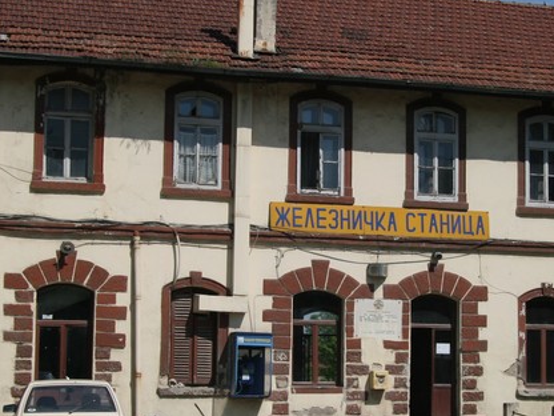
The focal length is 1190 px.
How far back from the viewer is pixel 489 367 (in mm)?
23996

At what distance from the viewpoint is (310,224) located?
23275 millimetres

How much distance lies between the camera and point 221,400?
2260cm

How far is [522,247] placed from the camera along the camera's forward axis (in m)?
24.2

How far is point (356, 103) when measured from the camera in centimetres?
2376

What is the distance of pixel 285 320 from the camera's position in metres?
23.1

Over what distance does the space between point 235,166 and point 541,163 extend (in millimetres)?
6515

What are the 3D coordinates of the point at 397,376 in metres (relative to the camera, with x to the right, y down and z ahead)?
(2.40, 3.35, 23.53)

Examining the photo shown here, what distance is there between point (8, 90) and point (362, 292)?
779 centimetres

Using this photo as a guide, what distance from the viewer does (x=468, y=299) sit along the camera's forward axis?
78.7 ft

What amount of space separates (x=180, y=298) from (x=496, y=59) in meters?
8.38

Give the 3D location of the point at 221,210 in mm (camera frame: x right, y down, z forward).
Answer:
(-1057, 40, 22923)

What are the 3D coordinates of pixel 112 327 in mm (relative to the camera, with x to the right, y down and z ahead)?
(-3049, 2214, 22212)

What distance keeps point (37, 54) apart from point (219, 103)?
3566 mm

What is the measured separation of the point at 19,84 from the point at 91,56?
4.80ft

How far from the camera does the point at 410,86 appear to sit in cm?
2338

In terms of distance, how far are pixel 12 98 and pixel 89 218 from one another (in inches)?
103

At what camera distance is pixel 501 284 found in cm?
2417
